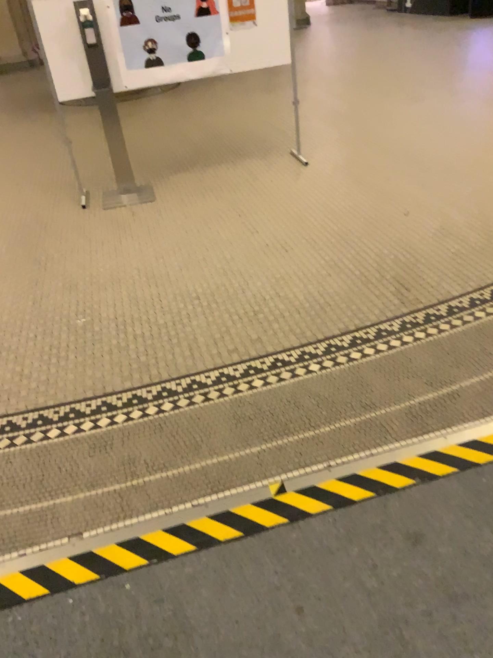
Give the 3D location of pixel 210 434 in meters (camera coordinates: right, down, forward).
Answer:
(-0.13, 0.41, 2.00)

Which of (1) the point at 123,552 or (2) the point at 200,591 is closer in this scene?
(2) the point at 200,591

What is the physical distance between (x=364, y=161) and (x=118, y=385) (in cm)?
308

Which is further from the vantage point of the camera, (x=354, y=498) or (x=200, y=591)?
(x=354, y=498)

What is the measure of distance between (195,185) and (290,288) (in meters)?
2.03

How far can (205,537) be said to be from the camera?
1.62 meters

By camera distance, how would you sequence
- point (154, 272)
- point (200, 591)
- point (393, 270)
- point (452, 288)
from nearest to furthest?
1. point (200, 591)
2. point (452, 288)
3. point (393, 270)
4. point (154, 272)

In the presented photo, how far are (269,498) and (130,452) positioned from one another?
0.55 metres

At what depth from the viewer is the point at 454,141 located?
4.68 meters

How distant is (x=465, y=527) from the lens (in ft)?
5.11

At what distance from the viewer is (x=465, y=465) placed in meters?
1.74

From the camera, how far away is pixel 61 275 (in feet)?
10.8

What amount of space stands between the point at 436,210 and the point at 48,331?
245cm

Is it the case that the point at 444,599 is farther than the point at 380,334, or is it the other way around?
the point at 380,334

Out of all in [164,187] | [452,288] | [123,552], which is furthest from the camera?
[164,187]

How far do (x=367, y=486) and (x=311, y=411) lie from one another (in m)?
0.40

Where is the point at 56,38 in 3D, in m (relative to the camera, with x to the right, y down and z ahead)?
(-1.30, -1.95, 3.74)

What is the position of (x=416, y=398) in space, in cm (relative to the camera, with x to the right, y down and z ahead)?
(64, 29, 204)

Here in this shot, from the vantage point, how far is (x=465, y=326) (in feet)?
7.87

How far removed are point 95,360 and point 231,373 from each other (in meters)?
0.66

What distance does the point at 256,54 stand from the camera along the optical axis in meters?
4.16

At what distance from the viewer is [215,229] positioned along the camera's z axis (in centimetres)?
365

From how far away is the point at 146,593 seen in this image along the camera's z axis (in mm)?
1500
